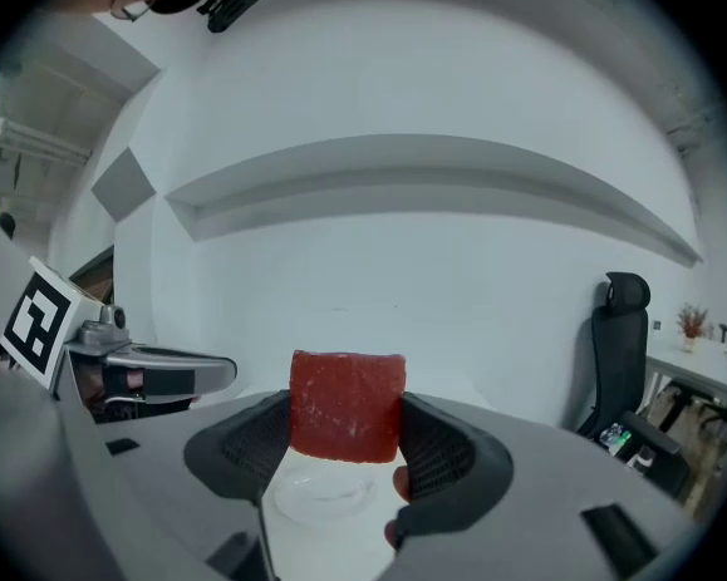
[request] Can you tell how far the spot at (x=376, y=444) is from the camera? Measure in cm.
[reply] around 7.9 cm
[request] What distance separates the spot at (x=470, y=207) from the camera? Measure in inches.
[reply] around 20.9 in
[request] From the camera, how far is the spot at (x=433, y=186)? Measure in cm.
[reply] around 53.5 cm
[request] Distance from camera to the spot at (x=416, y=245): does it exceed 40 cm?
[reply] yes
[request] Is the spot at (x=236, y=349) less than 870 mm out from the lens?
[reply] yes
